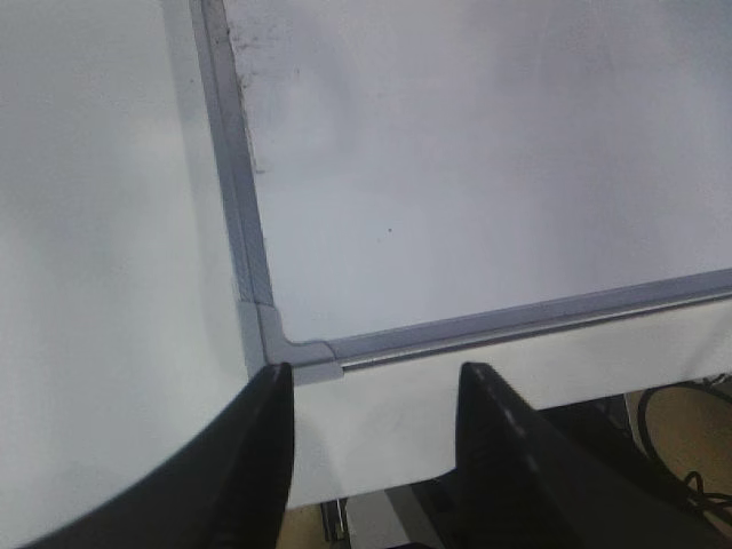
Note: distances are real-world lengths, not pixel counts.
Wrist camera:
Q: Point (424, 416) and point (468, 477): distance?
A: Looks like 20.6 cm.
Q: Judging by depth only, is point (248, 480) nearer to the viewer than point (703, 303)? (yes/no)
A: yes
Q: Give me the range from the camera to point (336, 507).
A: It's roughly 30.3 cm from the lens.
